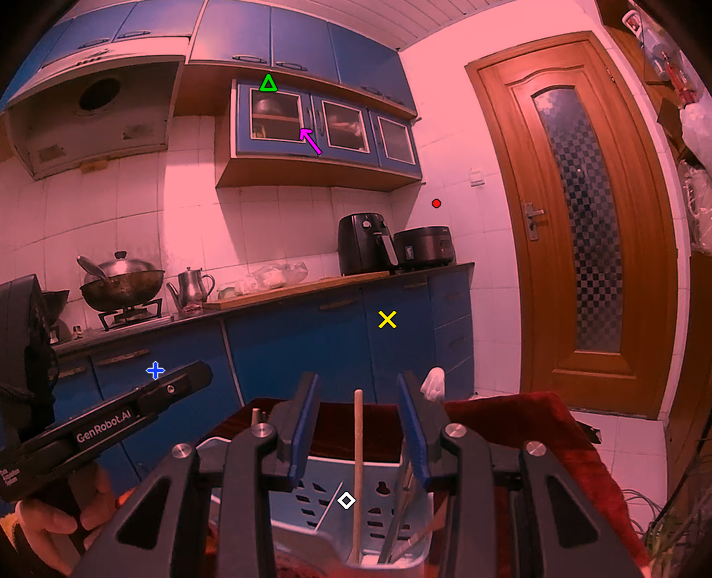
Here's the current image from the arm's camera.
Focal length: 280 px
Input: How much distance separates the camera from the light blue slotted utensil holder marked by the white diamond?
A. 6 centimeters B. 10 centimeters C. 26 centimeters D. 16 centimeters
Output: D.
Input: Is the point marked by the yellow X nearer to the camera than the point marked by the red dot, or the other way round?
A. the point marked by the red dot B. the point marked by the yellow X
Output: B.
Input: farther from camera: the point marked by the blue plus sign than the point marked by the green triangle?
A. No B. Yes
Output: A.
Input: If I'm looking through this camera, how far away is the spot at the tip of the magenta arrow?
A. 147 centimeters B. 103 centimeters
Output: B.
